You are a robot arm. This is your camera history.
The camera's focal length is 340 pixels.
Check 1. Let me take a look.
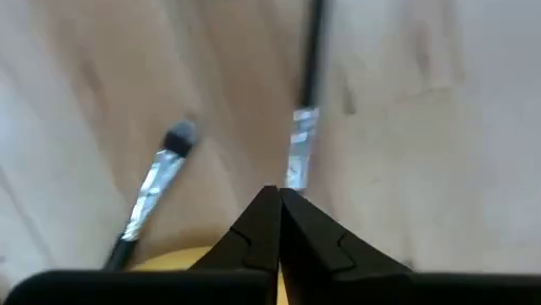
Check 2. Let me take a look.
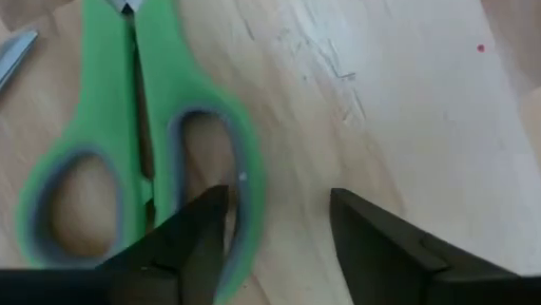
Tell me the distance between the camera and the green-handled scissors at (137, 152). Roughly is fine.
10 centimeters
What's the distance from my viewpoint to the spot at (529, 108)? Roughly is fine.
11 centimeters
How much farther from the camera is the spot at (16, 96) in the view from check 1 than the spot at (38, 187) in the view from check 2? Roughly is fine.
2 centimeters
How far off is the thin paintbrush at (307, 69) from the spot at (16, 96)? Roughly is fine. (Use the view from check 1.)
11 centimeters
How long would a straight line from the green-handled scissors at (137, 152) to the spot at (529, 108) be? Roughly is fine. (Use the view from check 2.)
12 centimeters
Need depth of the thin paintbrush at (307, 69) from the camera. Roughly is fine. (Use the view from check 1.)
12 centimeters
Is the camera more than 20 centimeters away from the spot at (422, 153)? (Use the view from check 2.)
Nope
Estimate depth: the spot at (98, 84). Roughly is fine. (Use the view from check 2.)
10 centimeters
